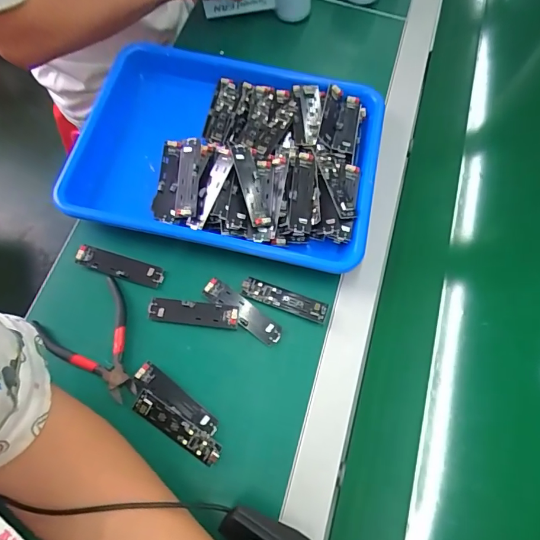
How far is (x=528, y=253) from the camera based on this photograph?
4.016ft

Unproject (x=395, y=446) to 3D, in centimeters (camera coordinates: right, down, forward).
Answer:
(25.7, 36.2, 86.0)

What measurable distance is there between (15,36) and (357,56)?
0.454 m

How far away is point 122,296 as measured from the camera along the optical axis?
437mm

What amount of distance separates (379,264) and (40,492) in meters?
0.410

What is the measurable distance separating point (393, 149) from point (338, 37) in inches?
8.73

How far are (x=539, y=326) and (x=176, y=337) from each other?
1.175 metres

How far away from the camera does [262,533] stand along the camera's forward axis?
0.320 meters

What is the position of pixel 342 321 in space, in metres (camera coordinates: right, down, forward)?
(0.076, 0.055, 0.443)

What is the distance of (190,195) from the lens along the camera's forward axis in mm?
448

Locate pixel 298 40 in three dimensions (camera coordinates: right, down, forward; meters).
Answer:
(0.041, -0.331, 0.607)

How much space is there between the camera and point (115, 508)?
0.994ft

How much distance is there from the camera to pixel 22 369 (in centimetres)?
30.4

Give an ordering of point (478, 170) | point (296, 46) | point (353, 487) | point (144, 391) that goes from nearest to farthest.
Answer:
point (144, 391) → point (296, 46) → point (353, 487) → point (478, 170)

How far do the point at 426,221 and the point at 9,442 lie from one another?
4.078 ft

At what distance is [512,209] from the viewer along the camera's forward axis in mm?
1197

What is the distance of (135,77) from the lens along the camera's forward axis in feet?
1.690

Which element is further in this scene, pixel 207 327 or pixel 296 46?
pixel 296 46

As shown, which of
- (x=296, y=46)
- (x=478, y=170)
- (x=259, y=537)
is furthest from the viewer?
(x=478, y=170)

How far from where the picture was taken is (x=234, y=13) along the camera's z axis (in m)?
0.572

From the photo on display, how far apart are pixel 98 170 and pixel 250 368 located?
280 mm

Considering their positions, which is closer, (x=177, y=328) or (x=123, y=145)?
(x=177, y=328)

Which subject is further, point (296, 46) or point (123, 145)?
point (296, 46)
